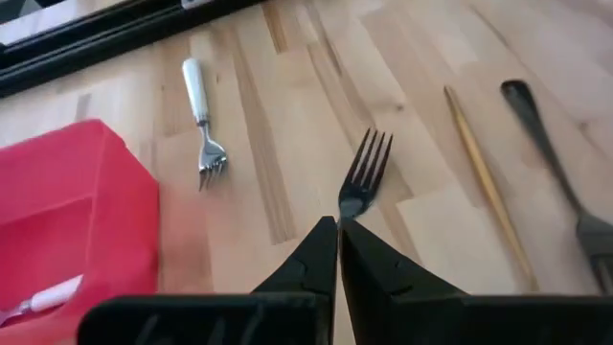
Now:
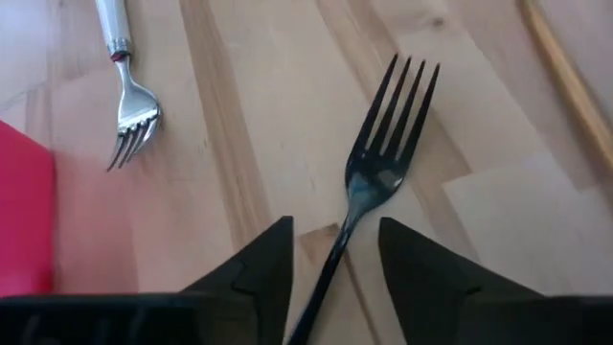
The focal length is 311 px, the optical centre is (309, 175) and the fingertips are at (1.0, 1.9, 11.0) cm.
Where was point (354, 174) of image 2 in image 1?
[344, 198]
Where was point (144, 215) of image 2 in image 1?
[215, 221]
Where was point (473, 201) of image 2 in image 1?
[413, 214]
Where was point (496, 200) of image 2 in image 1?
[427, 213]
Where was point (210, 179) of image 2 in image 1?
[257, 200]
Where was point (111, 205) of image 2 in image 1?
[195, 215]
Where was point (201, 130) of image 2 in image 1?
[252, 170]
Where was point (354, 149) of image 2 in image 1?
[345, 183]
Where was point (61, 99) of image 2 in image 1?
[163, 149]
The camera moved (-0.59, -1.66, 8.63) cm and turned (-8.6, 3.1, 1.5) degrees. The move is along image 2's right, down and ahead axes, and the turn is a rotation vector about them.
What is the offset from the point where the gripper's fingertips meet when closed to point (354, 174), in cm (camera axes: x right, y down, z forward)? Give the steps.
In image 1: (344, 198)
Lens distortion: small
Without the rotation = (344, 198) rotated by (8.6, -3.1, -1.5) degrees = (327, 151)
Disparity in x = 327 − 354 = -27 px
Pixels from centre = 327 − 309 = 18 px
Depth = (focal length × move right − pixels from centre × move ahead) / disparity = (311 × (-0.59) − 18 × 8.63) / (-27) = (-183.49 − 155.34) / (-27) = -338.83 / (-27) = 12.5 cm
Right of the camera = (x − centre x) × depth / focal length = (354 − 309) × 12.5 / 311 = 1.8 cm
Down from the camera = (y − centre y) × depth / focal length = (174 − 175) × 12.5 / 311 = 0.0 cm
From the fingertips = (right, down, depth) − fingertips = (1.8, 0.0, 12.5) − (1.0, 1.9, 11.0) = (0.8, -1.9, 1.5) cm
Is that point where the fingertips would close? no
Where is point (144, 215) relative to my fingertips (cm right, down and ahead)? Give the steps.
In image 1: (215, 221)
Lens distortion: small
Without the rotation = (215, 221) rotated by (8.6, -3.1, -1.5) degrees = (198, 177)
Disparity in x = 198 − 144 = 54 px
Pixels from centre = 198 − 309 = -111 px
Depth = (focal length × move right − pixels from centre × move ahead) / disparity = (311 × (-0.59) − (-111) × 8.63) / 54 = (-183.49 − (-957.93)) / 54 = 774.44 / 54 = 14.3 cm
Right of the camera = (x − centre x) × depth / focal length = (144 − 309) × 14.3 / 311 = -7.6 cm
Down from the camera = (y − centre y) × depth / focal length = (215 − 175) × 14.3 / 311 = 1.8 cm
From the fingertips = (right, down, depth) − fingertips = (-7.6, 1.8, 14.3) − (1.0, 1.9, 11.0) = (-8.6, -0.1, 3.3) cm
Is that point where the fingertips would close? no
